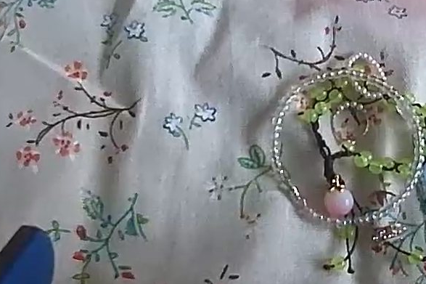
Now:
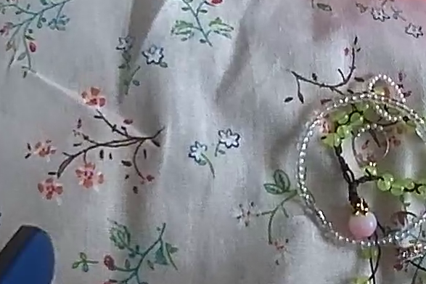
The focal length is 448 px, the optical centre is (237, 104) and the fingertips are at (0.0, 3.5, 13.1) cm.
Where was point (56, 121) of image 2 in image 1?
[38, 93]
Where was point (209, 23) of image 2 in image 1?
[191, 2]
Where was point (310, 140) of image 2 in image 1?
[286, 115]
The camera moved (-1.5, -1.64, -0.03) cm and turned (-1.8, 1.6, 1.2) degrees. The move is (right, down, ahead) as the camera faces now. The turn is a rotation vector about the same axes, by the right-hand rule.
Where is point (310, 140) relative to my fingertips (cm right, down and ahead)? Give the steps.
Match in image 1: (286, 115)
Lens distortion: small
With the camera's turn undone = (286, 115) rotated by (1.8, -1.6, -1.2) degrees = (273, 100)
Parallax in y = 100 - 140 = -40 px
Pixels from centre = 100 - 104 = -4 px
Depth = (focal length * move down - pixels from centre * move ahead) / parallax = (448 * (-1.64) - (-4) * (-0.03)) / (-40) = (-734.72 - 0.12) / (-40) = -734.84 / (-40) = 18.4 cm
Right of the camera = (x - centre x) * depth / focal length = (310 - 237) * 18.4 / 448 = 3.0 cm
Down from the camera = (y - centre y) * depth / focal length = (140 - 104) * 18.4 / 448 = 1.5 cm
From the fingertips = (right, down, depth) - fingertips = (3.0, 1.5, 18.4) - (0.0, 3.5, 13.1) = (3.0, -2.0, 5.3) cm
Between the fingers? no
